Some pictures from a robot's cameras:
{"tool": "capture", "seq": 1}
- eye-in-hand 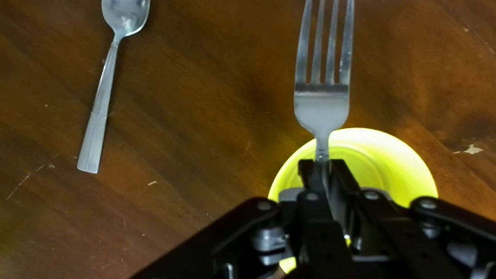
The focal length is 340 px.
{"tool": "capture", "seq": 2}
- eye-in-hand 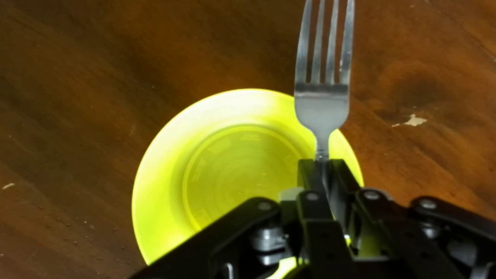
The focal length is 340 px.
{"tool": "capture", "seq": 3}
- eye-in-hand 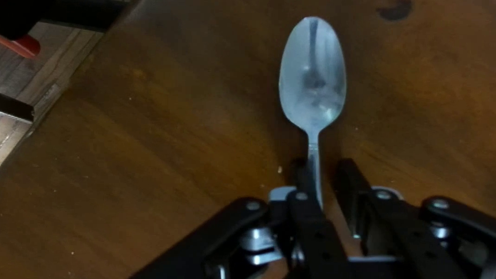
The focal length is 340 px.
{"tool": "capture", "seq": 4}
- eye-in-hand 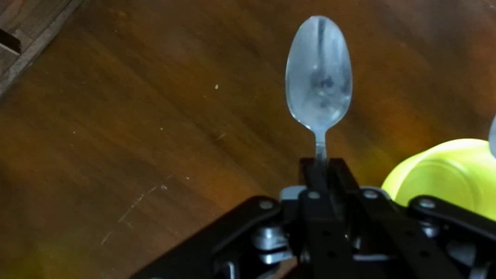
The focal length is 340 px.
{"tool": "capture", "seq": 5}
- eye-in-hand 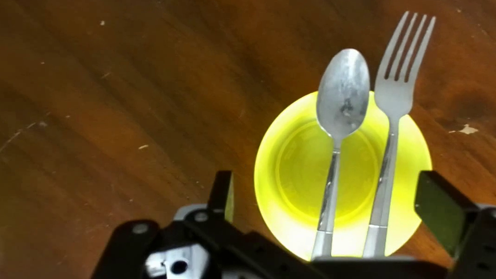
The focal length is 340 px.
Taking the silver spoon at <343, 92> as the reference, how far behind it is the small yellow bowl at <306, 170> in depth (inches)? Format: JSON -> {"answer_in": 2.4}
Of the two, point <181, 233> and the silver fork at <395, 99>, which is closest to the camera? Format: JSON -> {"answer": "point <181, 233>"}
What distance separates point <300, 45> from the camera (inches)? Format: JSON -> {"answer_in": 10.5}
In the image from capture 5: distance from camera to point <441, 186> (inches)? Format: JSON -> {"answer_in": 5.3}
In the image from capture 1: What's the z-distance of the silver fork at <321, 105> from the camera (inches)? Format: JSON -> {"answer_in": 6.6}
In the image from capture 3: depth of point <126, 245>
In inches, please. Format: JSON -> {"answer_in": 6.8}
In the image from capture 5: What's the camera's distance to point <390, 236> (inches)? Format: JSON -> {"answer_in": 8.5}
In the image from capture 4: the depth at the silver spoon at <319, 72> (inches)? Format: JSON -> {"answer_in": 6.5}
